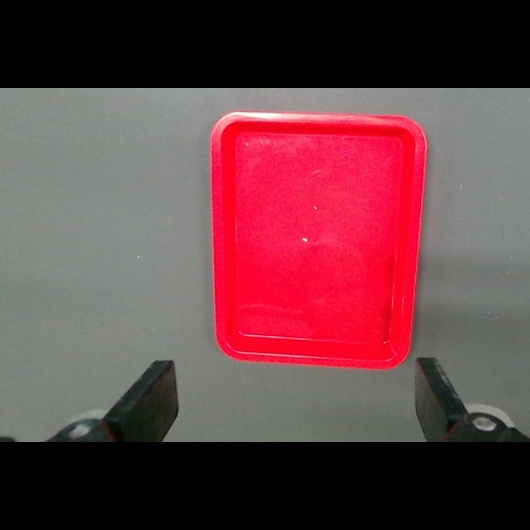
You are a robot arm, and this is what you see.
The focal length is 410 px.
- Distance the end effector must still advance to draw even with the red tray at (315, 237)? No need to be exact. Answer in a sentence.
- Moving straight along its axis, the tool tip reaches the level of the red tray at (315, 237) after 389 mm.
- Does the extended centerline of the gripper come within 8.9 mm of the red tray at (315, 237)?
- No
